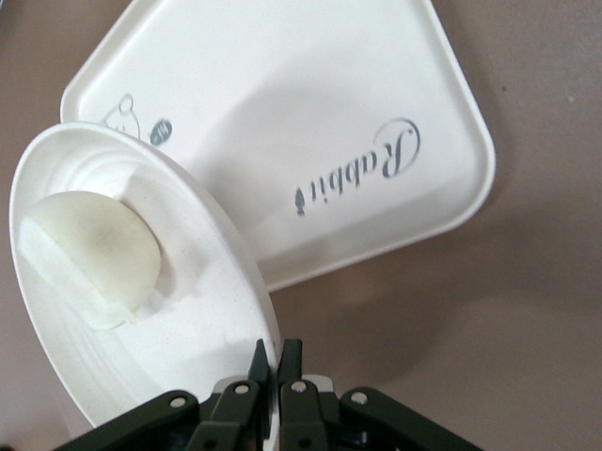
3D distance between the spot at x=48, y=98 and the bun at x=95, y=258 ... 27.1 centimeters.
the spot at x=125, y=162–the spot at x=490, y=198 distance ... 17.2 centimeters.
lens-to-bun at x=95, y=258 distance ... 15.2 centimeters.
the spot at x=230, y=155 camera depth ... 24.0 centimeters.
